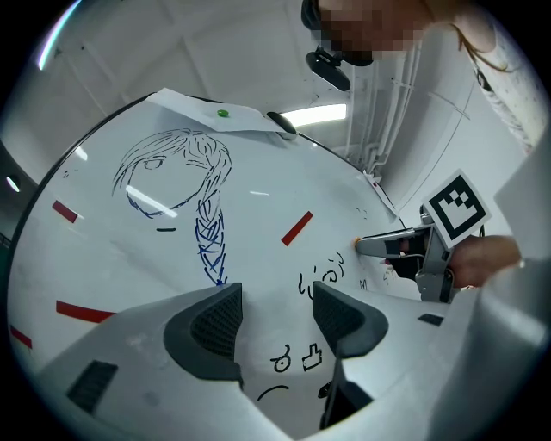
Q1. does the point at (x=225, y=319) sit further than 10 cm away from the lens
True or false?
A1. False

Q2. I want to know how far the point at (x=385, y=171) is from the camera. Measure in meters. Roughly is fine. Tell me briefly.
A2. The point at (x=385, y=171) appears at a camera distance of 2.21 m.

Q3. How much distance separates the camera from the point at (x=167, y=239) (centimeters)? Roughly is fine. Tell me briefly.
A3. The camera is separated from the point at (x=167, y=239) by 9 cm.

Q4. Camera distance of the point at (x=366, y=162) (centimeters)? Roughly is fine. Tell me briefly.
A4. From the viewpoint of this photo, the point at (x=366, y=162) is 207 cm away.

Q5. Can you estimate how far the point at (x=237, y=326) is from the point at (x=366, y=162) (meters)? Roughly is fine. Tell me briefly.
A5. The real-world distance between the point at (x=366, y=162) and the point at (x=237, y=326) is approximately 2.87 m.

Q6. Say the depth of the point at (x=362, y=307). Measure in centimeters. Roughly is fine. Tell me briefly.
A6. Measured from the camera, the point at (x=362, y=307) is 5 cm away.

